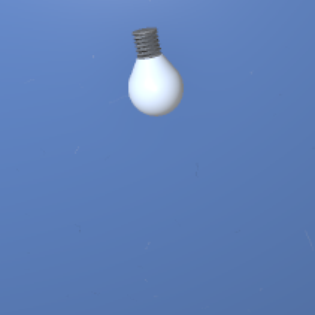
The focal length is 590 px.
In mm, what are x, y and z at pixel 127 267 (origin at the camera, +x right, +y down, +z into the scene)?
(-24, 88, 470)

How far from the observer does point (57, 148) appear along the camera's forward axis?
1.430 ft

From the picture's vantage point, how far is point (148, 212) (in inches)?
17.84

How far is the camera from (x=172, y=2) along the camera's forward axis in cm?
39.8

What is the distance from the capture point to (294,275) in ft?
1.546

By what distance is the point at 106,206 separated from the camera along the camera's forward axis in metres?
0.452

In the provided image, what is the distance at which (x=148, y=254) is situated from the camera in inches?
18.35

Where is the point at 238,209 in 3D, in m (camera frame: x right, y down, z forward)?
(0.062, 0.040, 0.451)

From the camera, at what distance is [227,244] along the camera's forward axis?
1.515 feet

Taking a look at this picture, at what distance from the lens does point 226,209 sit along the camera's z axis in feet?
1.481

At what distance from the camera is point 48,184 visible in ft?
1.463
